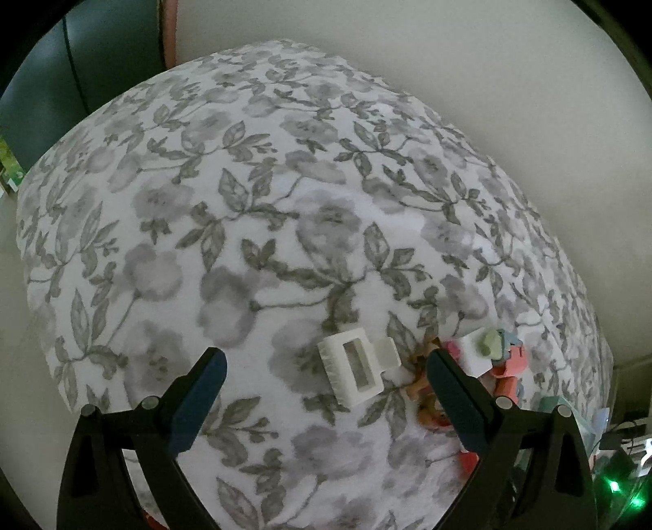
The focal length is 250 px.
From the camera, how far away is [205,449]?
0.462ft

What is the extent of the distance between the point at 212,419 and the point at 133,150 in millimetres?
313

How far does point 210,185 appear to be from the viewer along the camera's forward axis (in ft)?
0.707

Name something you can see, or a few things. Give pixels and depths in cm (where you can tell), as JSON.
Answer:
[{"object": "white comb attachment", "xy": [353, 365]}, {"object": "floral cloth", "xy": [203, 203], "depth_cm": 20.8}]

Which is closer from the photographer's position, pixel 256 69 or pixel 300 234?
pixel 300 234

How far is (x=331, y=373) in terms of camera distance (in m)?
0.166

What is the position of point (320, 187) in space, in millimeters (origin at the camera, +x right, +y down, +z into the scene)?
(-5, -91, 235)

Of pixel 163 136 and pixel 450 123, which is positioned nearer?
pixel 163 136

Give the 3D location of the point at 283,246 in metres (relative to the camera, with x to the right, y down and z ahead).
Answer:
(-0.035, -0.029, 0.210)

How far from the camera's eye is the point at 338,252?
21.9 cm

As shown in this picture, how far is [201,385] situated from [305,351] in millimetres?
108

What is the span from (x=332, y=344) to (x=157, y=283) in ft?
0.492

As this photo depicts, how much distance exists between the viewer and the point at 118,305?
159 millimetres

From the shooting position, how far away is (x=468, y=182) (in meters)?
0.308

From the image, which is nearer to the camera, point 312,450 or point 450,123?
point 312,450

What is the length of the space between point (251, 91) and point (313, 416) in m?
0.417

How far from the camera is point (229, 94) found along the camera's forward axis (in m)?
0.276

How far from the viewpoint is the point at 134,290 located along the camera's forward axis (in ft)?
0.549
